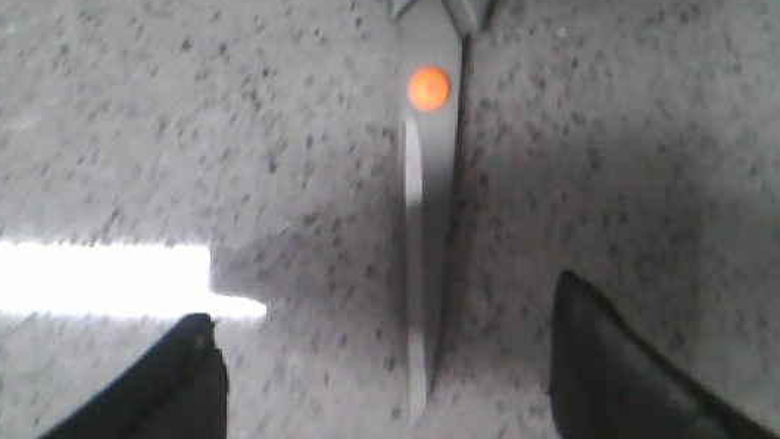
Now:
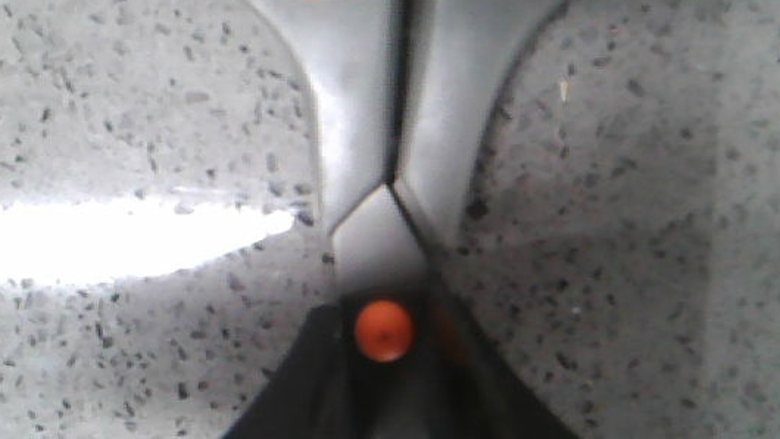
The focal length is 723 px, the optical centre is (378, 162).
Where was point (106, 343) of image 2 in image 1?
[257, 106]
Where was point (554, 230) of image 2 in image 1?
[567, 23]
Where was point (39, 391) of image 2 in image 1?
[209, 140]
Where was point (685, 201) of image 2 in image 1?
[657, 2]
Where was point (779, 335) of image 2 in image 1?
[725, 97]
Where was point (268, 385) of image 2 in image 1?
on the gripper
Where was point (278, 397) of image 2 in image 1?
on the gripper
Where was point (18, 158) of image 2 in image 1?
out of view
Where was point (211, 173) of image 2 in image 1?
out of view
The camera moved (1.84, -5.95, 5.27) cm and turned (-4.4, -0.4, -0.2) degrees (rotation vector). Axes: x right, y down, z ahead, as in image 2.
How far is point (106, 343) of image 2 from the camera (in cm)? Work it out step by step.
In image 1: (257, 106)
Lens distortion: small
Without the rotation = (257, 106) rotated by (4.4, 0.4, 0.2) degrees = (261, 49)
Disparity in y = 49 - 343 = -294 px
Pixels from centre = 49 - 162 = -113 px
Depth = (focal length * move down - pixels from centre * move ahead) / disparity = (723 * (-5.95) - (-113) * 5.27) / (-294) = (-4301.85 - (-595.51)) / (-294) = -3706.34 / (-294) = 12.6 cm
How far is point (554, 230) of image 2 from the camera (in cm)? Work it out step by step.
In image 1: (567, 23)
Lens distortion: small
Without the rotation = (567, 23) rotated by (4.4, 0.4, 0.2) degrees = (576, -35)
Disparity in y = -35 - 230 = -265 px
Pixels from centre = -35 - 162 = -197 px
Depth = (focal length * move down - pixels from centre * move ahead) / disparity = (723 * (-5.95) - (-197) * 5.27) / (-265) = (-4301.85 - (-1038.19)) / (-265) = -3263.66 / (-265) = 12.3 cm
